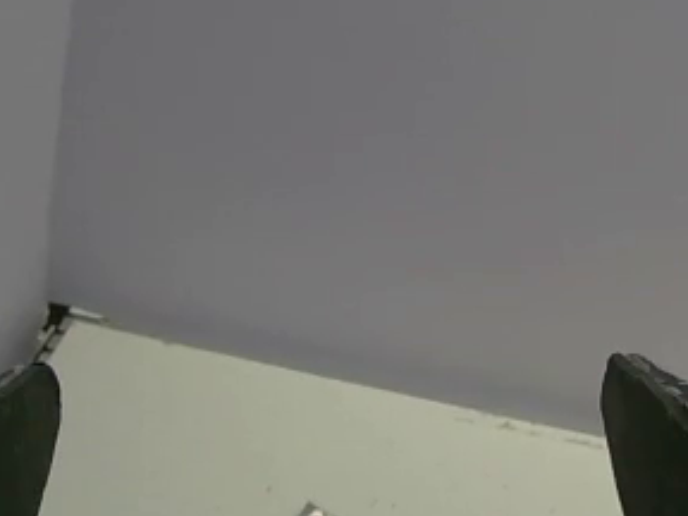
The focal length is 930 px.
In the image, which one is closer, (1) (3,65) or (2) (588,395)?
(1) (3,65)

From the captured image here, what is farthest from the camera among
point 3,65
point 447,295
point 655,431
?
point 447,295

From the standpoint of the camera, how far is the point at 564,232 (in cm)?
83.0

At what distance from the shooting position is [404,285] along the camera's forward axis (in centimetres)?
86.9

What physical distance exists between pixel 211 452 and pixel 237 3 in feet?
1.21

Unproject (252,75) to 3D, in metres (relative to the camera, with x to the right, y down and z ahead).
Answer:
(-0.078, -0.156, 0.791)

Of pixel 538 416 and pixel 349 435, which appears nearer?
pixel 349 435

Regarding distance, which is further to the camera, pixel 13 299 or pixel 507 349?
pixel 507 349

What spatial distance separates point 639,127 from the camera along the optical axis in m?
0.78

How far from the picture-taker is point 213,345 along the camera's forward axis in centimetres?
91.8

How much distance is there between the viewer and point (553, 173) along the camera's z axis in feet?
2.64

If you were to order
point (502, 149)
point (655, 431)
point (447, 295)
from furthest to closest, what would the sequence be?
point (447, 295) > point (502, 149) > point (655, 431)

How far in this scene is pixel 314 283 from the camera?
876 mm

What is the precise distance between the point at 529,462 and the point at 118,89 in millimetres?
491

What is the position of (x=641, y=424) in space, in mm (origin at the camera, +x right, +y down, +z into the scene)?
(41, 23, 128)

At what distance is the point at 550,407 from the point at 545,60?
349mm

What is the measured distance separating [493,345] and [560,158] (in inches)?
7.76

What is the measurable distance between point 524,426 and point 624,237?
0.672ft

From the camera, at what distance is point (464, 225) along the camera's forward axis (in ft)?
2.74

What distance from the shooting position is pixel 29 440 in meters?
0.14

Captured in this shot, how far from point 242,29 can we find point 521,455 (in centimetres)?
45.0

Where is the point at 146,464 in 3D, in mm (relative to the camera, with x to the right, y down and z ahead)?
(-155, 163, 750)

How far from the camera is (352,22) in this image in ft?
2.50
